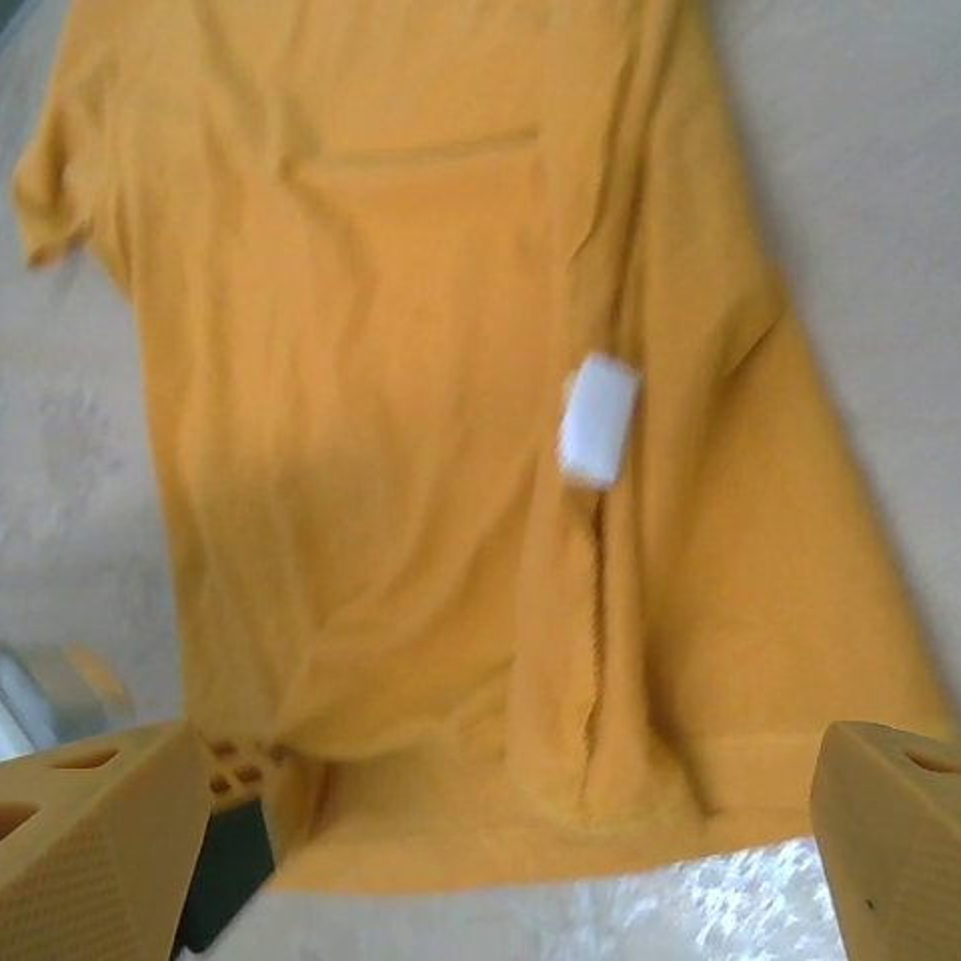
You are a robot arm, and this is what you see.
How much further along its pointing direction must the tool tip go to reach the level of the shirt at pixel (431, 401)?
0.224 meters

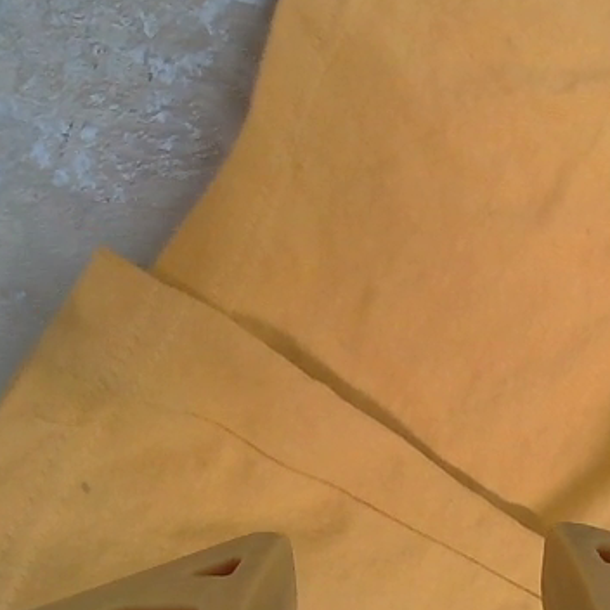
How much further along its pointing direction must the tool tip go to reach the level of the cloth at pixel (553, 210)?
0.156 meters

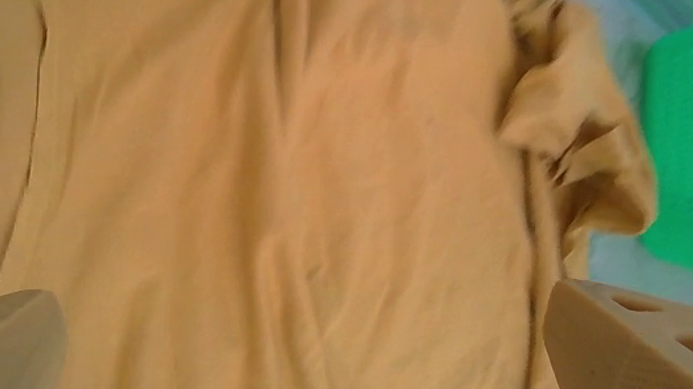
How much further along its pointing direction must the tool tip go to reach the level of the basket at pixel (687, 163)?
0.277 meters

